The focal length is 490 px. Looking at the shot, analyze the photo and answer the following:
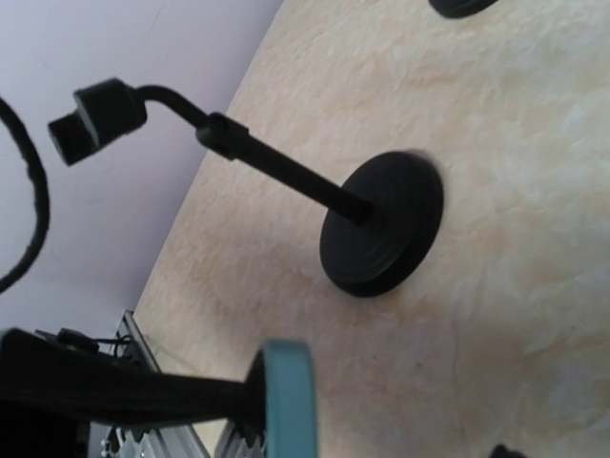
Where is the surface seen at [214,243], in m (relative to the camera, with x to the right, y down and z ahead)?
(-0.109, 0.018, 0.613)

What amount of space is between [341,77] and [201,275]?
0.295 meters

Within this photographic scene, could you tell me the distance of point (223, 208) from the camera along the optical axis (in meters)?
0.639

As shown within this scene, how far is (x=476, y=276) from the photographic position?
0.270 metres

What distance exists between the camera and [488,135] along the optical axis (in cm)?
30.5

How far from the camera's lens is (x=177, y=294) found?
25.47 inches

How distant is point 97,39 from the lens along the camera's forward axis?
73.9cm

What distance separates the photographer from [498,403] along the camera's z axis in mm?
226

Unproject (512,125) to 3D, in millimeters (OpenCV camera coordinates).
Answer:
(135, -66, 291)

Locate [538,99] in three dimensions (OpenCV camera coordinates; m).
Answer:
(0.149, -0.081, 0.281)

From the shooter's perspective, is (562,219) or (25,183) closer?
(562,219)

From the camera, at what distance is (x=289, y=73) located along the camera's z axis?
646 millimetres

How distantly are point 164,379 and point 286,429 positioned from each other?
7.1cm

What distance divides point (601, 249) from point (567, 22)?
164mm

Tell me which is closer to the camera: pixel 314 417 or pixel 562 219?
pixel 314 417

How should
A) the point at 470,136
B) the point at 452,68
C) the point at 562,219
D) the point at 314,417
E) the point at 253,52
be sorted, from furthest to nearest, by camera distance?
the point at 253,52 → the point at 452,68 → the point at 470,136 → the point at 562,219 → the point at 314,417

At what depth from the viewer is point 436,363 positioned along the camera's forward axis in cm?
26.9

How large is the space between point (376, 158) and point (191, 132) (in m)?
0.544

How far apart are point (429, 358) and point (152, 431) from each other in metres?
0.393

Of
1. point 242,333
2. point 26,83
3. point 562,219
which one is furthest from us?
point 26,83

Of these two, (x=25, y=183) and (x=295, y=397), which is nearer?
(x=295, y=397)

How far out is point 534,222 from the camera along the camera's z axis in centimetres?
25.1

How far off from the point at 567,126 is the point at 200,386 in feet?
0.799
